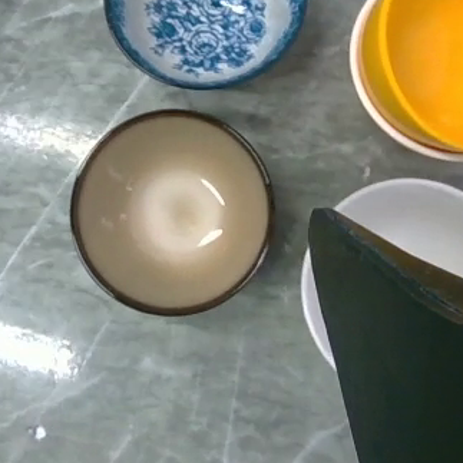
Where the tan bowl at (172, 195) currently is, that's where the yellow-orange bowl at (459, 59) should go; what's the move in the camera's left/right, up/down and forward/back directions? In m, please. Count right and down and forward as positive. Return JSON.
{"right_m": -0.168, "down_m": 0.082, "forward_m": 0.036}

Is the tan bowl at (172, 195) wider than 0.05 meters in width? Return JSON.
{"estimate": true}

